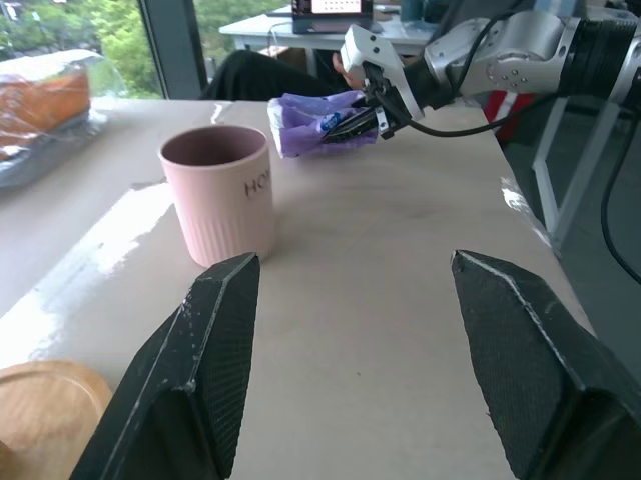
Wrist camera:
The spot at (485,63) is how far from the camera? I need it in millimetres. 364
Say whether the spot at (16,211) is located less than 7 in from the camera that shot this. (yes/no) No
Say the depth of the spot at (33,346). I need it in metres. 0.27
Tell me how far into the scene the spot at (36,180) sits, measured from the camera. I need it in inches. 18
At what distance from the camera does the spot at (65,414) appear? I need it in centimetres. 22
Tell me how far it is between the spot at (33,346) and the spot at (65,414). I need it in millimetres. 81
